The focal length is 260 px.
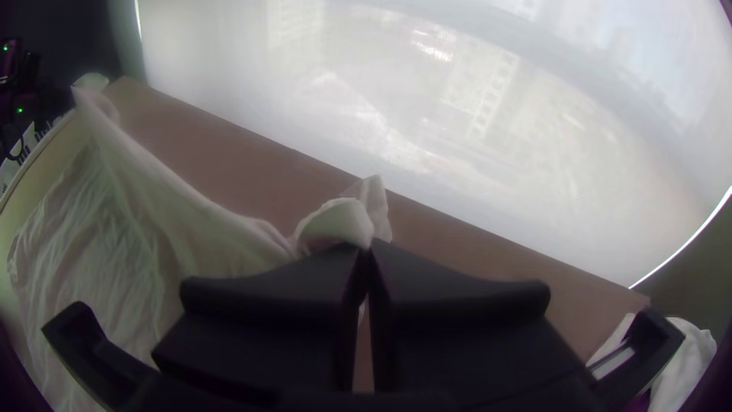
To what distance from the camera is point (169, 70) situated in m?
0.642

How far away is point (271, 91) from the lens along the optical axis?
1.752 feet

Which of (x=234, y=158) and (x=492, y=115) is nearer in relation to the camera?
(x=234, y=158)

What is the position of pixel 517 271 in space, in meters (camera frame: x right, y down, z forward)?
(0.156, 0.100, 0.226)

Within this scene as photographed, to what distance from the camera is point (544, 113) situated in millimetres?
327

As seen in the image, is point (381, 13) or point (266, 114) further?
point (266, 114)

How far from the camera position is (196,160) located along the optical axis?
0.270 metres

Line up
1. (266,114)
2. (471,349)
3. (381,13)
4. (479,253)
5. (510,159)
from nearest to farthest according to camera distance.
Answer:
(471,349) → (479,253) → (381,13) → (510,159) → (266,114)

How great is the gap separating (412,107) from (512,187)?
0.763 feet

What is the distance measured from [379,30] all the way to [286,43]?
0.192 meters

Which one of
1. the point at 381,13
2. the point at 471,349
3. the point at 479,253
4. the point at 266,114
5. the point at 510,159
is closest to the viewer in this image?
the point at 471,349

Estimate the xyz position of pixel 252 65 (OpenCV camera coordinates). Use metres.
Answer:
(-0.253, -0.243, 0.506)

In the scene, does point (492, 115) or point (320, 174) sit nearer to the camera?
point (320, 174)

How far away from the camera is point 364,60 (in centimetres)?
40.3

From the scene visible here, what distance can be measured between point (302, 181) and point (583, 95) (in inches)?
16.26

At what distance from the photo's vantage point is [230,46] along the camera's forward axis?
491 millimetres

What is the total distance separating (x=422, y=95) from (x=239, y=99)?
1.512 feet

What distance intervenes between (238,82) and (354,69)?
0.328 meters

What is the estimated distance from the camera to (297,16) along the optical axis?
390mm

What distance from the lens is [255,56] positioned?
486 millimetres

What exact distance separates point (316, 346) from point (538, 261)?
29.2cm

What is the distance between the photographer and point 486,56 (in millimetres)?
320

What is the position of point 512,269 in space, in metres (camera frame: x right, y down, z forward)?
(0.149, 0.098, 0.228)
